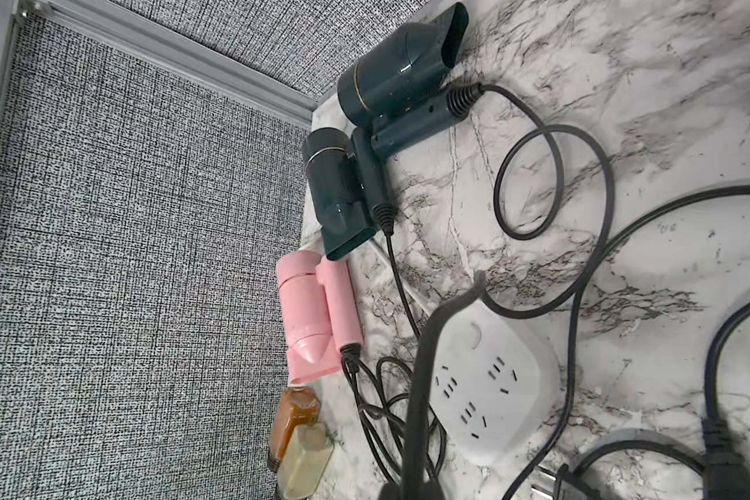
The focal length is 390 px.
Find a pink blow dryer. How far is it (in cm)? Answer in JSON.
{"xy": [316, 291], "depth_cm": 49.8}
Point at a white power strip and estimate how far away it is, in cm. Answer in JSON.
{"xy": [494, 385], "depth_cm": 28.7}
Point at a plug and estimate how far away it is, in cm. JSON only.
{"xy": [579, 499], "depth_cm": 24.3}
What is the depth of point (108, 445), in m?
0.541
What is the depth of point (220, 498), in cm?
62.7
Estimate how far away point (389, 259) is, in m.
0.455
